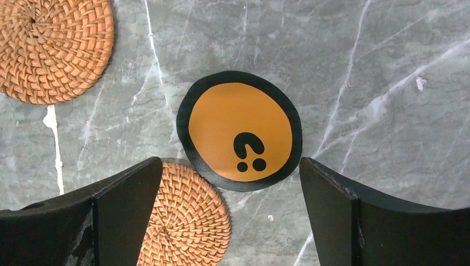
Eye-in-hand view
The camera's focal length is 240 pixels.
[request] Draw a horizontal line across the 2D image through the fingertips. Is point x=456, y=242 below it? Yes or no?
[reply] Yes.
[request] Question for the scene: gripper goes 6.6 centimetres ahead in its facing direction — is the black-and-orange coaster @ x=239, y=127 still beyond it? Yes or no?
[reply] no
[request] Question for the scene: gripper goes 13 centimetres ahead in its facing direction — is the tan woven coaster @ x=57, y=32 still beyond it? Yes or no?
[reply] no
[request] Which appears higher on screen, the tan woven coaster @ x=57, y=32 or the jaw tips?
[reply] The tan woven coaster @ x=57, y=32 is higher in the image.
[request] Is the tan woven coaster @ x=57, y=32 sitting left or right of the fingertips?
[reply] I'd say left.
